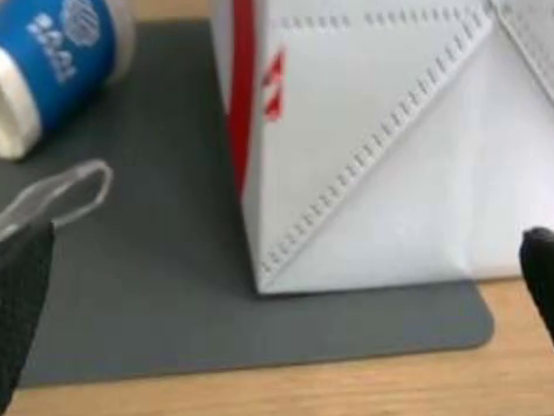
- distance from camera to point (387, 27): 8.7 inches
- the bag at (435, 49) depth value: 9.0 inches
- far object point (247, 157) vs point (164, 414): point (247, 157)
- depth at point (510, 20): 9.1 inches
